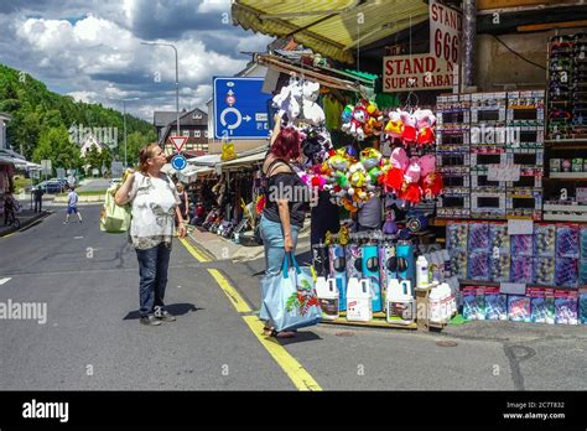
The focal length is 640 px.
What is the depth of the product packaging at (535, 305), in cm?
682.8
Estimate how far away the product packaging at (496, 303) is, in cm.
698.4
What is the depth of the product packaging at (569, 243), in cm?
671.9
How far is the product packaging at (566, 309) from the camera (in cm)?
670.3
